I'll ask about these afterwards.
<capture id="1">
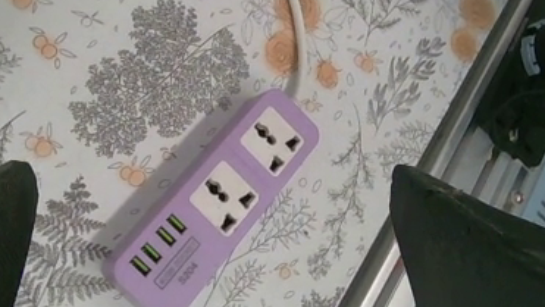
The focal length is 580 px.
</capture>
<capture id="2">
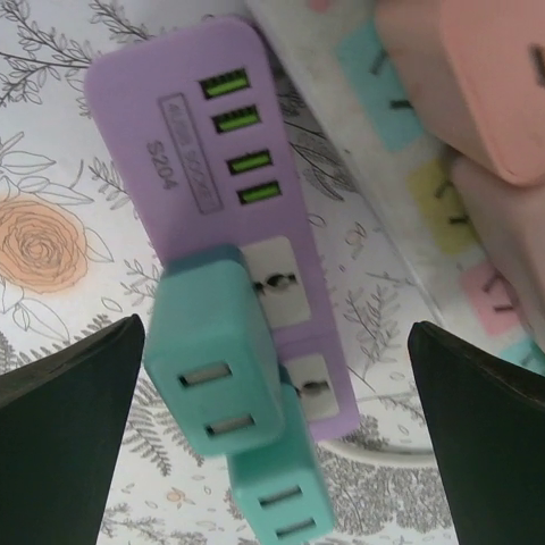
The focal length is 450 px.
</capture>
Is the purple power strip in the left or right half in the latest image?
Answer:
left
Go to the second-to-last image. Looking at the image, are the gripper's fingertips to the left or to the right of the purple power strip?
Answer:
right
